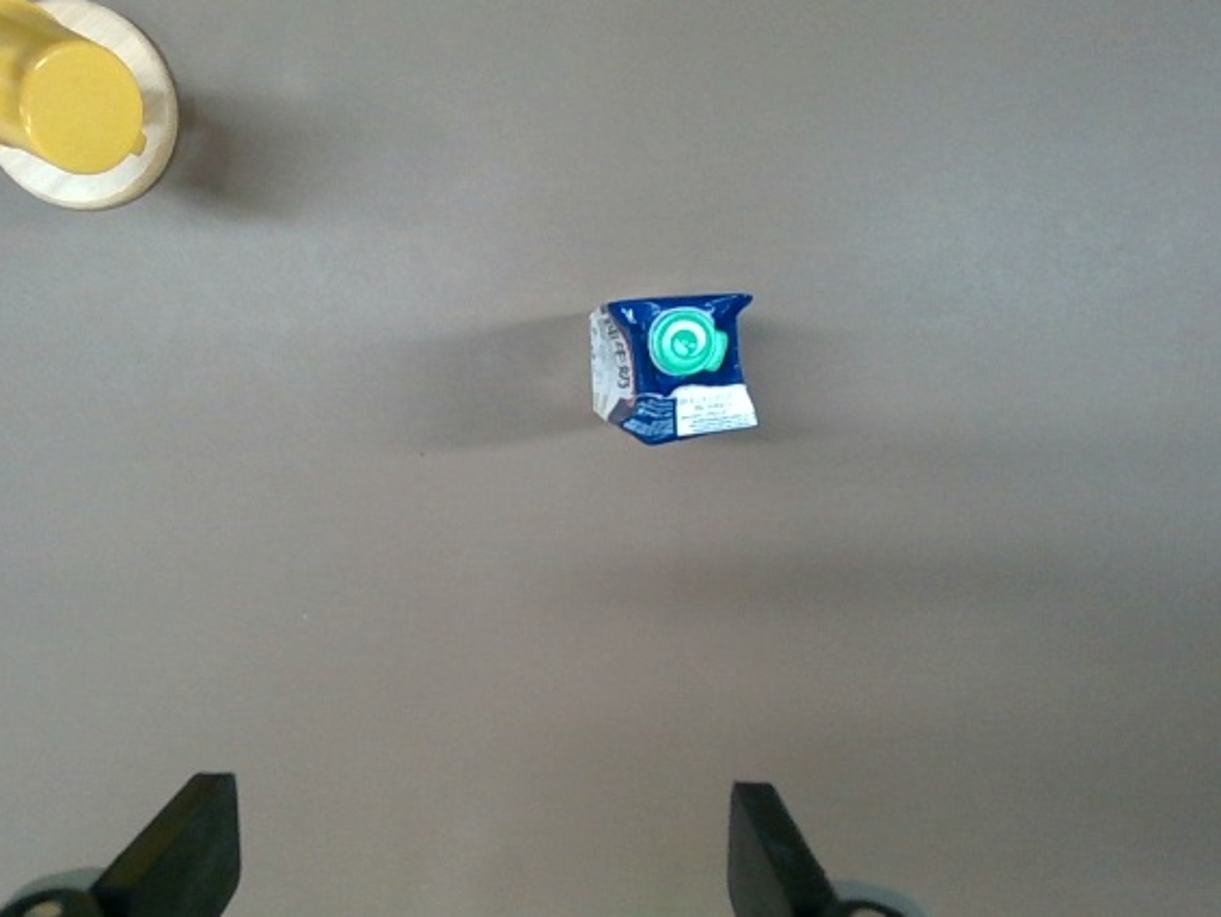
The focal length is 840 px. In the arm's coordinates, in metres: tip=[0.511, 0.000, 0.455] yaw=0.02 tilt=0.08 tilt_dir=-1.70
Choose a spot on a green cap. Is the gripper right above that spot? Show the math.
Green cap: at (687, 339)
Going straight down, the gripper lands at: (530, 494)
Gap right in the image ≈ 0.082 m
Gap up in the image ≈ 0.102 m
Image right, in the arm's axes = (cos(yaw), sin(yaw)) = (cos(0.02), sin(0.02)) = (1.000, 0.020)
Image up, in the arm's axes = (-sin(yaw), cos(yaw)) = (-0.020, 1.000)
Move = gap right × image right + gap up × image up = 0.082 × (1.000, 0.020) + 0.102 × (-0.020, 1.000) = (0.080, 0.104) m
New position = tip + move = (0.511, 0.000) + (0.080, 0.104) = (0.591, 0.104) m
Distance to move = √(0.080² + 0.104²) = 0.131 m
Lined up (within 0.02 m)? 0.131 ≥ 0.02, so no
